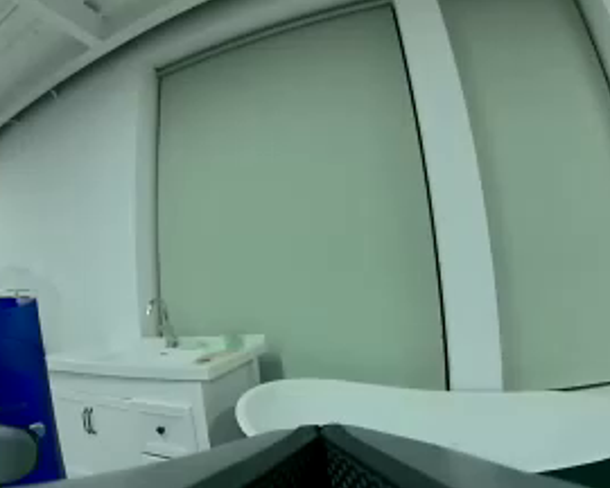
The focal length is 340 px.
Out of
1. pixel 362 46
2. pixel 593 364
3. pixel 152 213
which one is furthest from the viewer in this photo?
pixel 152 213

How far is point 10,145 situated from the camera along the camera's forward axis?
2.508 meters

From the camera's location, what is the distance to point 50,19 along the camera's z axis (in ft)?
5.092

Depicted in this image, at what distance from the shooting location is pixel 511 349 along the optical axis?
129.8 cm

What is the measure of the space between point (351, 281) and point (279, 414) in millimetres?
688

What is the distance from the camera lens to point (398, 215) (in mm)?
1520

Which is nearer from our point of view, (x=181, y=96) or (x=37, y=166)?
(x=181, y=96)

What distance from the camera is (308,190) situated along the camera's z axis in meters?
1.676

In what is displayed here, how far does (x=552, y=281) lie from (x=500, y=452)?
2.453 feet

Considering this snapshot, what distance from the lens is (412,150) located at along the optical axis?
5.003 ft

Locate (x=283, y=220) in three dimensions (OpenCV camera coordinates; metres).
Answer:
(-0.107, -0.119, 1.705)

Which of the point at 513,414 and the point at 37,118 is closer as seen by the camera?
the point at 513,414

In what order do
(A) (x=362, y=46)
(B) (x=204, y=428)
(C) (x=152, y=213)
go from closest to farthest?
(B) (x=204, y=428) < (A) (x=362, y=46) < (C) (x=152, y=213)

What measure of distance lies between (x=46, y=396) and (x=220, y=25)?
7.016 feet

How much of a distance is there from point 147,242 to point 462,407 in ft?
5.898

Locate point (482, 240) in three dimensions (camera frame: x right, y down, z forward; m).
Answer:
(0.699, -0.019, 1.258)

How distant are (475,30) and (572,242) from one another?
1.144 metres

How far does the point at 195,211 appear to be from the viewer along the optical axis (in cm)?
189.1

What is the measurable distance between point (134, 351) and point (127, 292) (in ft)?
1.300

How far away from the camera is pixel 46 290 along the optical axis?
6.935 feet

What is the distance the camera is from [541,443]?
0.972 m

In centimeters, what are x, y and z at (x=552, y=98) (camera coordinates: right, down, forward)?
(114.3, -70.0, 132.9)
